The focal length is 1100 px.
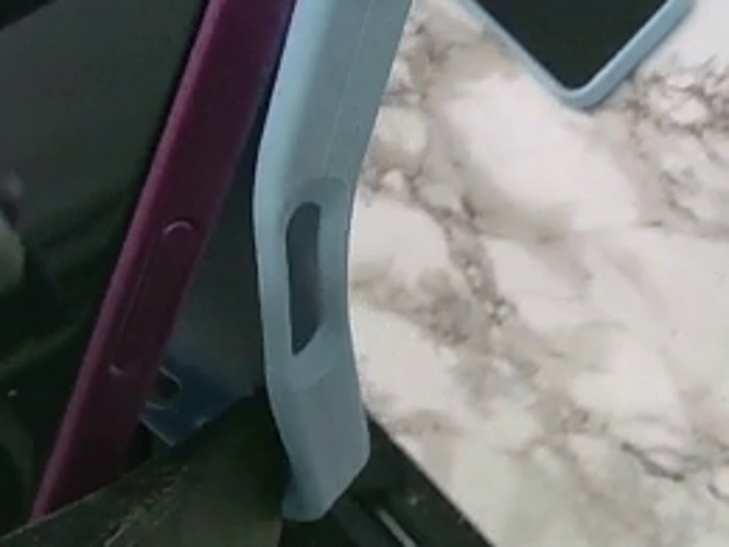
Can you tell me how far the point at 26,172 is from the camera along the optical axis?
0.378 feet

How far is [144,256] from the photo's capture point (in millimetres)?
104

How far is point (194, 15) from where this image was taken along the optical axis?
94 mm

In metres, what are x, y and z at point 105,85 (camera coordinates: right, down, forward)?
(-0.022, -0.017, 0.104)

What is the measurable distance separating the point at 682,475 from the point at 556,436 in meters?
0.059

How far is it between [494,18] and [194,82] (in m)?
0.450

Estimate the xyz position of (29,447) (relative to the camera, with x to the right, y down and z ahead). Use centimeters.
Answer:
(-3.4, 1.8, 12.1)

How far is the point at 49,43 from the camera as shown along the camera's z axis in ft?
0.363

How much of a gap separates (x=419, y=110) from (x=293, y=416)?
0.443 m

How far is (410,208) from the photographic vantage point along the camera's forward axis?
53.4 centimetres

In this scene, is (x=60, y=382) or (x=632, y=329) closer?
(x=60, y=382)

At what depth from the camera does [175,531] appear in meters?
0.111

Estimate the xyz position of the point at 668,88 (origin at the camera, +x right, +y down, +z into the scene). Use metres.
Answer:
(0.131, -0.080, 0.461)

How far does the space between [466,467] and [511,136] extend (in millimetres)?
154

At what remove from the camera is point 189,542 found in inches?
4.54

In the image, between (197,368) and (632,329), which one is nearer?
(197,368)

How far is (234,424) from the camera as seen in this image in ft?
0.445

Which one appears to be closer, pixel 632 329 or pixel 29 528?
pixel 29 528

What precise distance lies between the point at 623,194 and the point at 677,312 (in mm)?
62

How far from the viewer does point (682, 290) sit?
0.425m

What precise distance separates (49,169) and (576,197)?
38.2 cm
